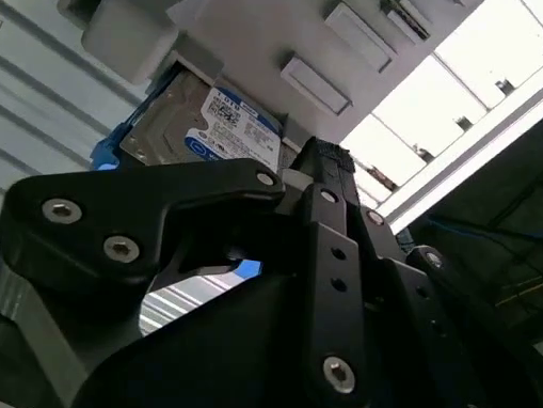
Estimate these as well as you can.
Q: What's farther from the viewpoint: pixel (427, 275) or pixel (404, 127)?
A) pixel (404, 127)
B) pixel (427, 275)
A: A
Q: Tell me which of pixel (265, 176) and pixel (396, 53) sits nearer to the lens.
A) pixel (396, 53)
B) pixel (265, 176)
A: B
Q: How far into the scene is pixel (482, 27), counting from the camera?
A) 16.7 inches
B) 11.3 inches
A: B
